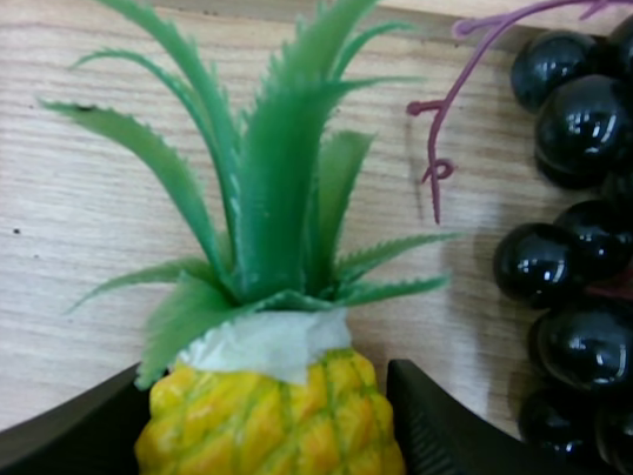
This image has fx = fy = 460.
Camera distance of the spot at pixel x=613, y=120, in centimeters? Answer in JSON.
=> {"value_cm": 9.3}
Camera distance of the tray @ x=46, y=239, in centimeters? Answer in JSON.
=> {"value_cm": 12.9}
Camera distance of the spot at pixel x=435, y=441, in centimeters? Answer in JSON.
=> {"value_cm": 7.8}
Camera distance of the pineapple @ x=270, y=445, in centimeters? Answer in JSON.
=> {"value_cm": 7.6}
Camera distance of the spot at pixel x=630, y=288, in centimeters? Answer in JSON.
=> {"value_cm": 10.5}
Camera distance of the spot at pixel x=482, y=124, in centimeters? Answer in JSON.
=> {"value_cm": 12.9}
